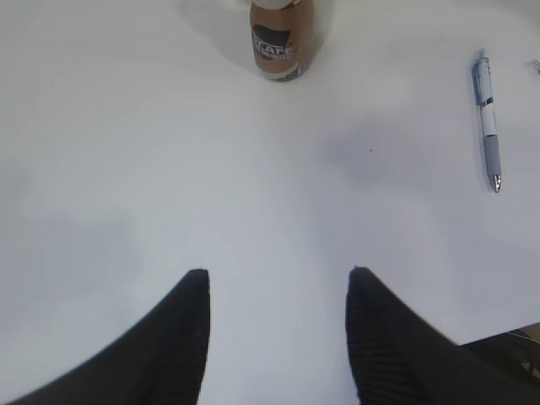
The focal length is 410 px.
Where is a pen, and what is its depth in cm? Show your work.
Position in the image: (481, 71)
Edges: (479, 54), (496, 192)
Apparent size = √((496 − 479)² + (192 − 54)²) = 139 px
Actual size ≈ 14.5 cm
Depth = focal length × actual size / apparent size = 410 × 14.5 / 139 = 42.8 cm
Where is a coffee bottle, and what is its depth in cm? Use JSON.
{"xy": [282, 23], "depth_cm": 34.0}
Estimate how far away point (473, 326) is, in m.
0.37
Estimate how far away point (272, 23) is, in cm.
34.1
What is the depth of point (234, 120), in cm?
42.3
